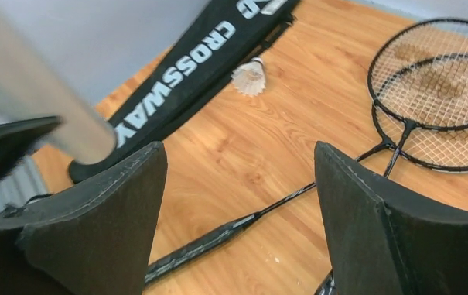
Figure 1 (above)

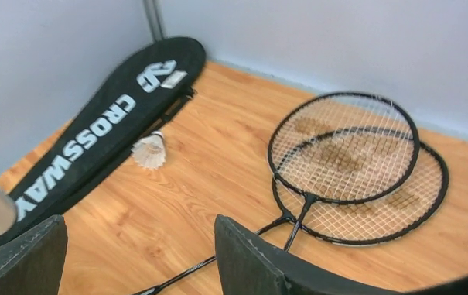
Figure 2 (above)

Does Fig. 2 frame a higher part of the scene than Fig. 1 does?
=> yes
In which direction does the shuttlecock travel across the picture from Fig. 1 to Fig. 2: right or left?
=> left
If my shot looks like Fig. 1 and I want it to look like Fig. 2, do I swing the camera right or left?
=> right
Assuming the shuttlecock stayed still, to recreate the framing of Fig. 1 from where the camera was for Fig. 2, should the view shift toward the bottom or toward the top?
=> toward the bottom
